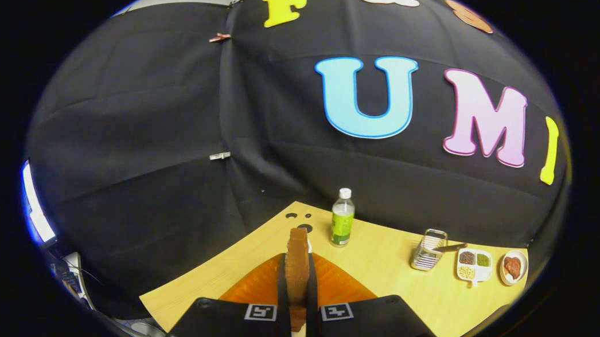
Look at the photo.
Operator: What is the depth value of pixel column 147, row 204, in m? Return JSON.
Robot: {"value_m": 0.547}
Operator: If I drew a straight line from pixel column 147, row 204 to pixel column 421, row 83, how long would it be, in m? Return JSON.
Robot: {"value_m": 1.079}
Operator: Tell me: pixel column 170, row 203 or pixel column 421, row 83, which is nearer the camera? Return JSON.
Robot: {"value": "pixel column 421, row 83"}
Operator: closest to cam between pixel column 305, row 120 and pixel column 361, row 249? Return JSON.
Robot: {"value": "pixel column 361, row 249"}
